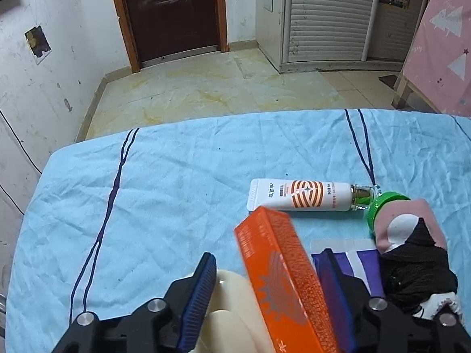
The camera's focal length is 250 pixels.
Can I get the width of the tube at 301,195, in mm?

Probably around 21 mm.

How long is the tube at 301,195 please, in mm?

Roughly 85 mm at its longest.

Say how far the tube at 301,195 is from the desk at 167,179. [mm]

My estimate is 99 mm.

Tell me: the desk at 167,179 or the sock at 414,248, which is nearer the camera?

The sock is nearer.

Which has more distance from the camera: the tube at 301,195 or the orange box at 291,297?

That would be the tube.

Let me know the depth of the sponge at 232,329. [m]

Around 0.094 m.

